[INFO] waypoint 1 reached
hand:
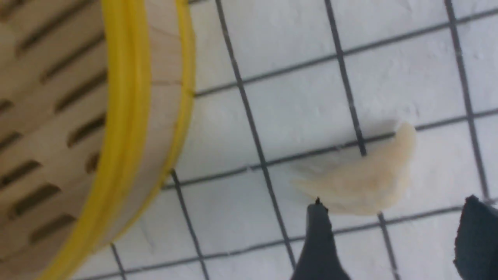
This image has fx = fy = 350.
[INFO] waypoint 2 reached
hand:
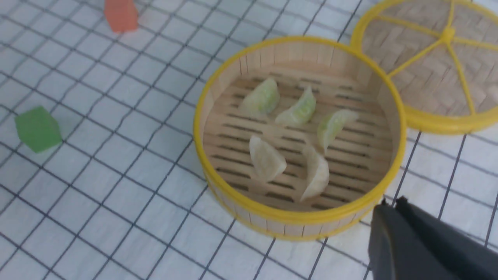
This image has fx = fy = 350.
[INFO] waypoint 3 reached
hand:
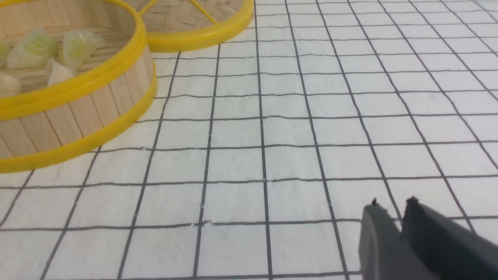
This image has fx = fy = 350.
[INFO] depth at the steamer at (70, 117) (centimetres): 28.1
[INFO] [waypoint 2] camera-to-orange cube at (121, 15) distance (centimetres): 52.6
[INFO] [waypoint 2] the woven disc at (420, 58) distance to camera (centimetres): 43.2
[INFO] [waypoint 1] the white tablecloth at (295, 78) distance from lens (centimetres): 16.8
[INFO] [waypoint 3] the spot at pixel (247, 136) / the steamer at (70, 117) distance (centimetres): 14.4
